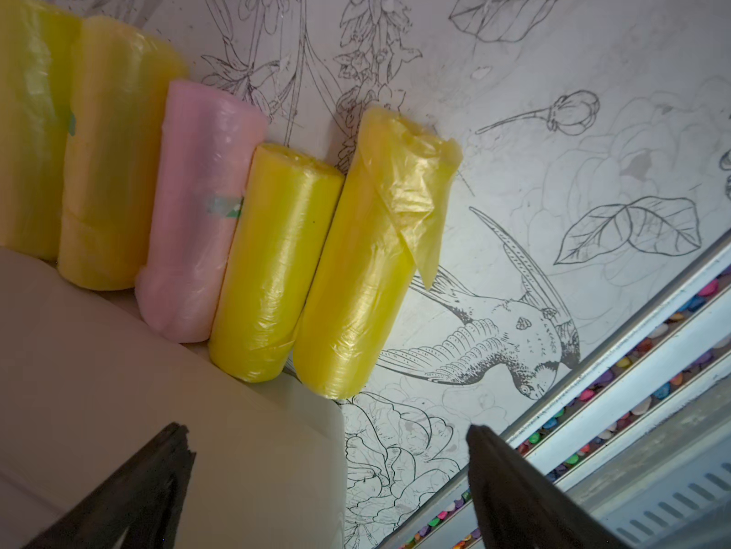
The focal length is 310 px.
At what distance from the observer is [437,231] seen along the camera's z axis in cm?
14.6

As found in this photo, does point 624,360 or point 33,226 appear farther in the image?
point 624,360

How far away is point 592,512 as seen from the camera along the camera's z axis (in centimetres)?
24.5

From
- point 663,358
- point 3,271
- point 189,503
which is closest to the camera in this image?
point 189,503

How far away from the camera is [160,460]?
0.07 metres

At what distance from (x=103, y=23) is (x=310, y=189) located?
12.0 cm

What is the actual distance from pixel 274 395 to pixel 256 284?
0.08m

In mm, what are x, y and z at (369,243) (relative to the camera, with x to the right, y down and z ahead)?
(1, -14, 146)

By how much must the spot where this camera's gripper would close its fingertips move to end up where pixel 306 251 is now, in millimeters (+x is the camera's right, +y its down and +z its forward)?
(-20, -60, 62)

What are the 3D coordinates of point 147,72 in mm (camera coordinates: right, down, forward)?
(-106, -92, 136)

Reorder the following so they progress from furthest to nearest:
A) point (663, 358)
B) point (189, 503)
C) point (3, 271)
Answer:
point (663, 358) → point (3, 271) → point (189, 503)

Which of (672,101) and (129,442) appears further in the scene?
(672,101)

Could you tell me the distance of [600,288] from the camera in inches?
7.69

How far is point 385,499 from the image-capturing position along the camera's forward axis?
0.870 ft

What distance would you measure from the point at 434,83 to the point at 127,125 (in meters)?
0.16

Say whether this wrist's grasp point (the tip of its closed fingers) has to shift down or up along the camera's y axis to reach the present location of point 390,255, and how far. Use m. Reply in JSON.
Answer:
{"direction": "up", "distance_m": 0.058}

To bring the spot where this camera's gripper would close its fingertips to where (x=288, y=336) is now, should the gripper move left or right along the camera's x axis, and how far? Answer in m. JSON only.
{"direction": "left", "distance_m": 0.036}

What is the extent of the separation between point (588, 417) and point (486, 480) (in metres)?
0.17

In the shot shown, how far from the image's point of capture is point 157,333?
0.573 ft

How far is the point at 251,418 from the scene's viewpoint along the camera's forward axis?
17.1 centimetres

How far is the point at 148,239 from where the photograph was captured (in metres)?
0.17

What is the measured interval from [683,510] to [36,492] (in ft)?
1.20

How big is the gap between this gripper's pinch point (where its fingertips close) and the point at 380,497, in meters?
0.21

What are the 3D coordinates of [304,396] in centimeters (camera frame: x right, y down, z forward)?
(-4.4, 7.9, 20.9)

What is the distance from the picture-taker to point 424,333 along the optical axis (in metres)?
0.21

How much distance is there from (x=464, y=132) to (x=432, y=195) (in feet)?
0.19

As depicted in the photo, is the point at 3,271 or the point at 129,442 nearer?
the point at 129,442
